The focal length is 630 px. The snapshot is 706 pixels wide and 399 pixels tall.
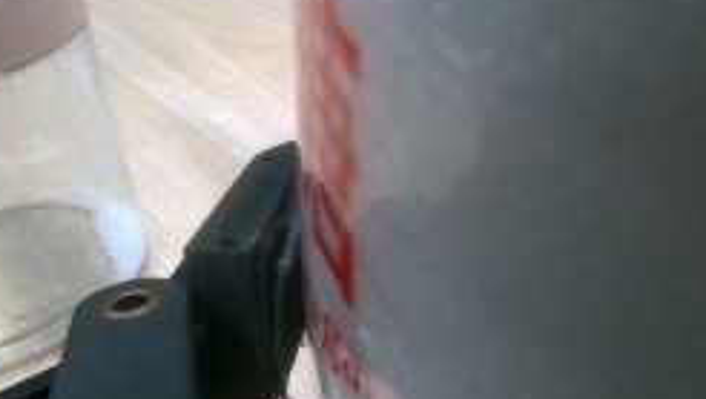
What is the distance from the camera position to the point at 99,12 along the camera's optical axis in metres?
0.396

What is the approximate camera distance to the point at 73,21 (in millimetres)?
150

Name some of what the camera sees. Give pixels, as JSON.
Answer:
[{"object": "bag", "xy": [684, 142]}]

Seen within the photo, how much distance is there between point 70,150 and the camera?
0.158m

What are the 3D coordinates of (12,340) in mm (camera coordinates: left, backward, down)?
(82, -167, 34)

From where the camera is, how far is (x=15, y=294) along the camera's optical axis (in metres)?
0.161

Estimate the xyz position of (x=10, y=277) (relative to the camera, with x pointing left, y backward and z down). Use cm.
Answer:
(8.0, -15.9, 1.8)

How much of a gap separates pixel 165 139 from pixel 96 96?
0.326ft

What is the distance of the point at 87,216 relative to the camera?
0.551ft

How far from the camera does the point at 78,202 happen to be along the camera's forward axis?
0.164m

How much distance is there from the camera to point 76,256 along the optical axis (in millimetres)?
168

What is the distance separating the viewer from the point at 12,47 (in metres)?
0.135
